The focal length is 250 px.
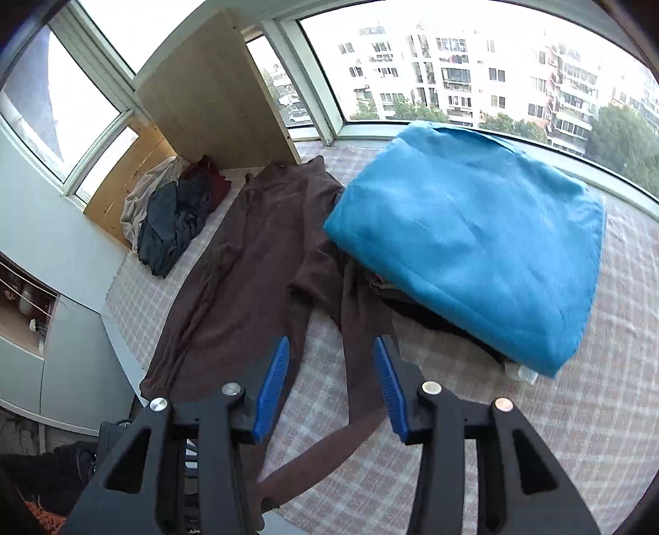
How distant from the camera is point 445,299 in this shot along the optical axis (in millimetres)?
205

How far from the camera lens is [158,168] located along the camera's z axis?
654 millimetres

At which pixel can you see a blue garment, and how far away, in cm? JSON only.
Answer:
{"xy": [474, 247], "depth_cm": 20.5}

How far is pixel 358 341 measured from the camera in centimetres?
27.5

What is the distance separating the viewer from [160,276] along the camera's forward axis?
52.2 cm

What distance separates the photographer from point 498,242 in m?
0.20

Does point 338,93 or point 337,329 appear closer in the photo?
point 337,329

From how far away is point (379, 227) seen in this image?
24.3 centimetres

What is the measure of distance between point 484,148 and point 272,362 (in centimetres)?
31.7

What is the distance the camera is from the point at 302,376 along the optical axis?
0.989ft

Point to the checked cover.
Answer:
(575, 433)

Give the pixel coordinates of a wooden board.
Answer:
[214, 95]

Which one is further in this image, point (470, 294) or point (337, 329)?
point (337, 329)

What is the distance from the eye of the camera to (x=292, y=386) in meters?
0.30

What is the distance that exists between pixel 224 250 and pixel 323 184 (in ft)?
0.70

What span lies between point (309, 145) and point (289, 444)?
561 mm

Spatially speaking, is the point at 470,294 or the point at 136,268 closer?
the point at 470,294

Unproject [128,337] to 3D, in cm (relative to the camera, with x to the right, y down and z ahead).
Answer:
(-50.6, 15.4, 46.9)

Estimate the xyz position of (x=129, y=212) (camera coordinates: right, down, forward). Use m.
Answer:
(-0.642, -0.201, 0.597)

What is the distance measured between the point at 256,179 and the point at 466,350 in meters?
0.53
